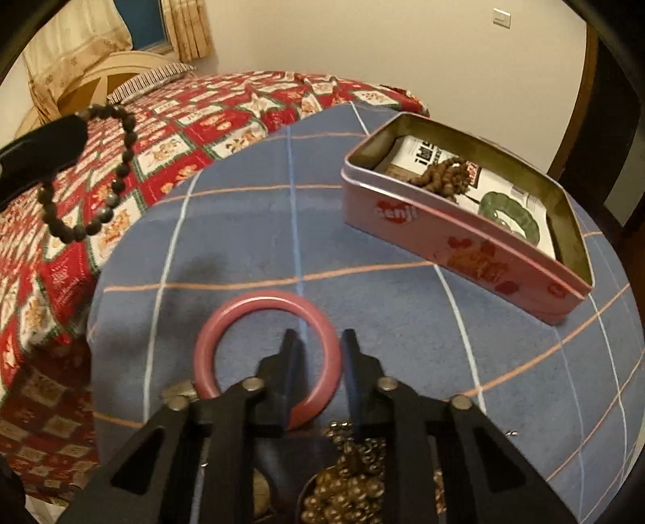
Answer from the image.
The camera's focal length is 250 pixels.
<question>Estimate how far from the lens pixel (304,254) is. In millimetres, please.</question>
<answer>~160 mm.</answer>
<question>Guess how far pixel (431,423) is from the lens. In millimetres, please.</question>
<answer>~61 mm.</answer>
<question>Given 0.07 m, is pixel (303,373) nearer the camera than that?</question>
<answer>No.</answer>
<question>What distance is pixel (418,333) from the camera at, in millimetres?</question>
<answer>~127 mm.</answer>
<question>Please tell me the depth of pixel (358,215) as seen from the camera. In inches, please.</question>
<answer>~6.4 in.</answer>
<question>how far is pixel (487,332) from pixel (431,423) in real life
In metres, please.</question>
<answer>~0.094 m.</answer>
